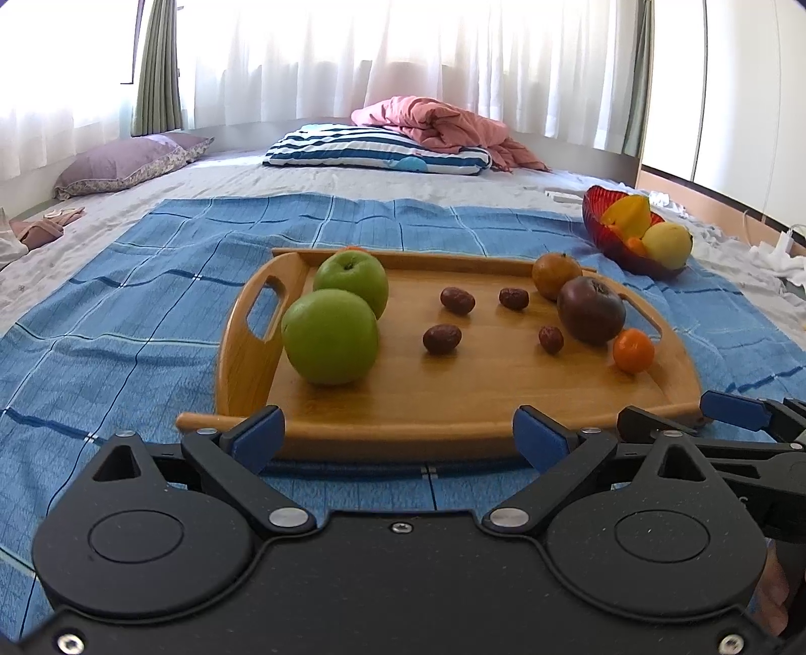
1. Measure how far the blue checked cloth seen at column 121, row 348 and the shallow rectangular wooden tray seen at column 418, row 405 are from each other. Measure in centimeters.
23.8 cm
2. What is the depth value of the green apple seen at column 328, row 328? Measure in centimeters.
21.5 cm
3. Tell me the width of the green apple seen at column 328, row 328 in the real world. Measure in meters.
0.058 m
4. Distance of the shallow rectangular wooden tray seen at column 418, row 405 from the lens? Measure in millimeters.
229 mm
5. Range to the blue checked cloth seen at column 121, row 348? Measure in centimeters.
24.2 cm
